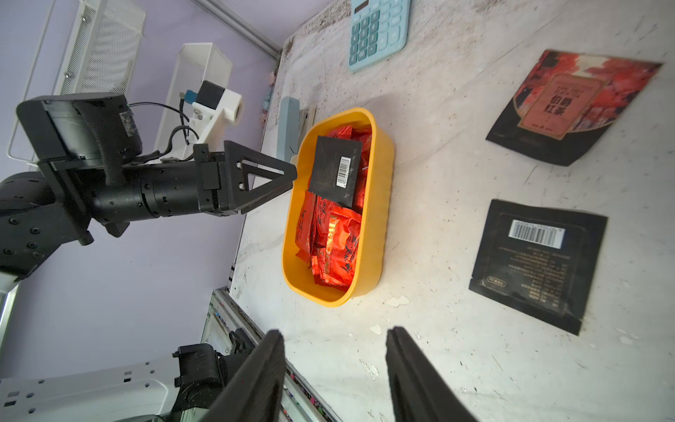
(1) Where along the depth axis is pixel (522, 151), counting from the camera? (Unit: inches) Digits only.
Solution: 8.9
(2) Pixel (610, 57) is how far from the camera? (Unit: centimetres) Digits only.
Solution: 19.6
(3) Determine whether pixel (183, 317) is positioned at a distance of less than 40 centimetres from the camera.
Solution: No
